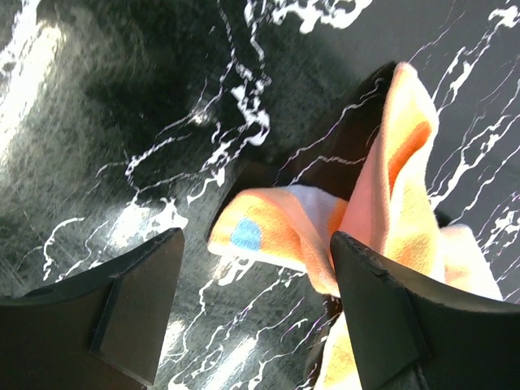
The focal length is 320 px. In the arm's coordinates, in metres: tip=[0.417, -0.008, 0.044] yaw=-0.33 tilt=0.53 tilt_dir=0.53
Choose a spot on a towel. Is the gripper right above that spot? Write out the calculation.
Towel: at (282, 227)
Spot straight below the gripper: (238, 210)
Error right in the picture ≈ 0.025 m
Error up in the picture ≈ -0.015 m
Picture right, in the arm's axes = (cos(yaw), sin(yaw)) = (cos(-0.33), sin(-0.33)) = (0.946, -0.324)
Picture up, in the arm's axes = (-sin(yaw), cos(yaw)) = (0.324, 0.946)
Move = error right · picture right + error up · picture up = 0.025 · (0.946, -0.324) + (-0.015) · (0.324, 0.946) = (0.019, -0.022) m
New position = tip + move = (0.417, -0.008) + (0.019, -0.022) = (0.436, -0.030) m
Length of the move = √(0.019² + (-0.022)²) = 0.029 m
Lined up (within 0.02 m)? 0.029 ≥ 0.02, so no
